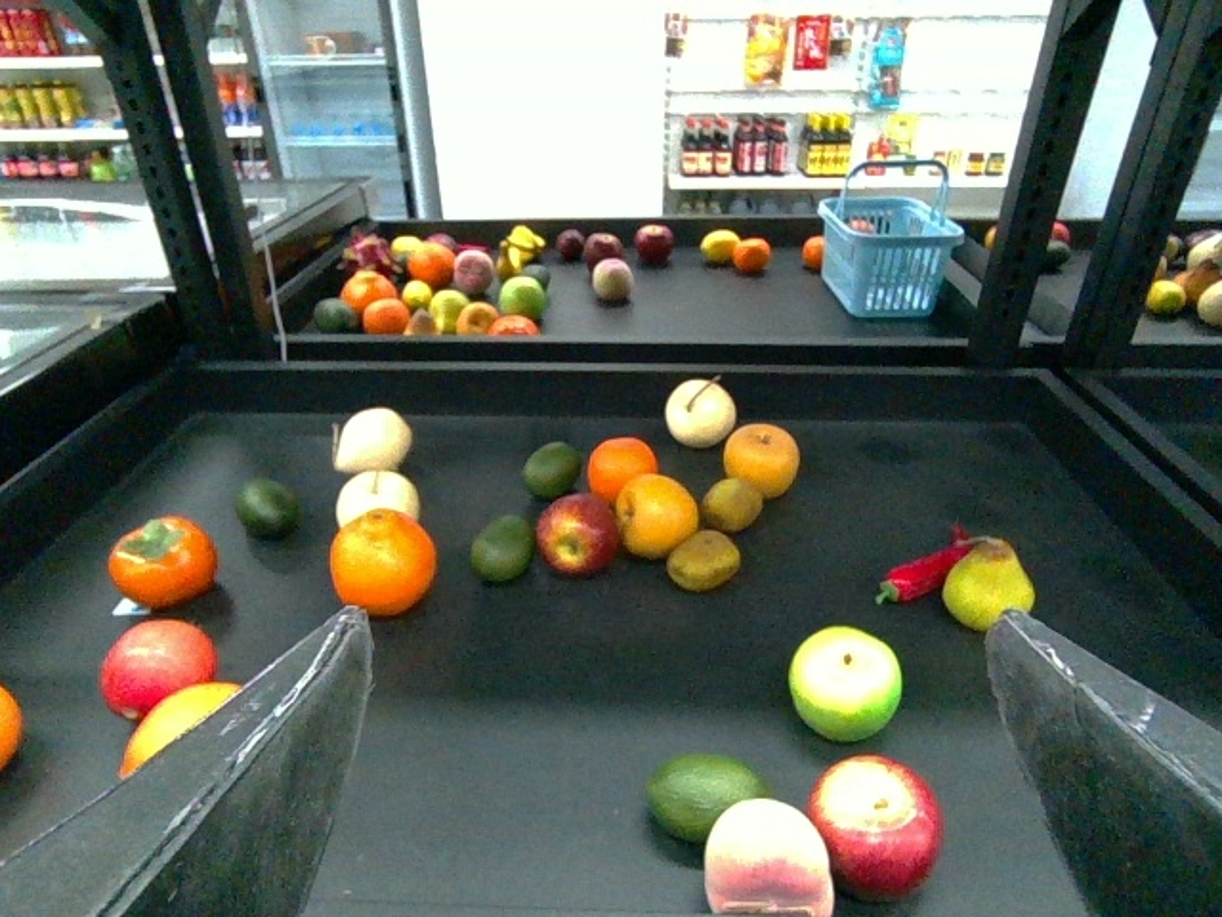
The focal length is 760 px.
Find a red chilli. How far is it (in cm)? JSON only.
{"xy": [925, 566], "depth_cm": 72.5}
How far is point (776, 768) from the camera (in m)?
0.566
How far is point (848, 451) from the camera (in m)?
0.959
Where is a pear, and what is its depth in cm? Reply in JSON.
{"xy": [988, 583], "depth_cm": 65.8}
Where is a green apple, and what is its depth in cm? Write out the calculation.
Position in the image: (844, 682)
Endpoints: (844, 625), (844, 742)
Span in pixels = 742 − 625 = 117 px
True span ≈ 8.7 cm
Depth = focal length × true span / span in pixels = 760 × 8.7 / 117 = 56.5 cm
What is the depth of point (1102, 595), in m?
0.727
